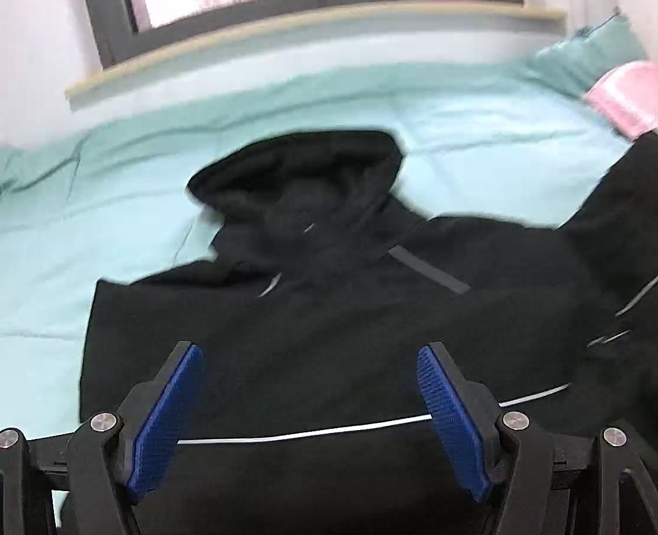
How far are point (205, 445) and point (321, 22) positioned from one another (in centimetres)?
84.6

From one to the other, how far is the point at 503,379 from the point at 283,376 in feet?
0.56

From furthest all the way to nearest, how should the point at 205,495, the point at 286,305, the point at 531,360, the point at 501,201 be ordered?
1. the point at 501,201
2. the point at 286,305
3. the point at 531,360
4. the point at 205,495

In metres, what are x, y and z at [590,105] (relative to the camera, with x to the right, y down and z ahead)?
(0.603, -0.357, 0.612)

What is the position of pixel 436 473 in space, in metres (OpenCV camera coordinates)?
(0.069, 0.131, 0.198)

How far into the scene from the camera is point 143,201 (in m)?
0.55

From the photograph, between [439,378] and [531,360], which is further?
[531,360]

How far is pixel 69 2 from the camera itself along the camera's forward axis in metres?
0.57

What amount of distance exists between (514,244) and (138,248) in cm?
46.6

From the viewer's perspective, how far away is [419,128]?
24.88 inches

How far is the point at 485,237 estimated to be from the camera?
14.36 inches

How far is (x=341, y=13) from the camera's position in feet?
2.25

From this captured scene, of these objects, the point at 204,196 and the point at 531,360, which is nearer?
the point at 531,360

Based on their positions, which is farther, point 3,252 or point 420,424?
point 3,252

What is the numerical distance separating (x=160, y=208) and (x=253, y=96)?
0.38 meters

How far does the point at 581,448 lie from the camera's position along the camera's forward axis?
6.6 centimetres

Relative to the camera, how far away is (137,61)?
0.68 m

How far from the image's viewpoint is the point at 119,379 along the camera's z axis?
274mm

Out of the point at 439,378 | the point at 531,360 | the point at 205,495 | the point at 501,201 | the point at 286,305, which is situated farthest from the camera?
the point at 501,201

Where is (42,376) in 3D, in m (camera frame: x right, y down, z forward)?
(-0.299, 0.121, 0.286)

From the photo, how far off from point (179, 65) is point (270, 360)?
768 mm

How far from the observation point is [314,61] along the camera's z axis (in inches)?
30.01

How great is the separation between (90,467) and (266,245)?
0.33 meters
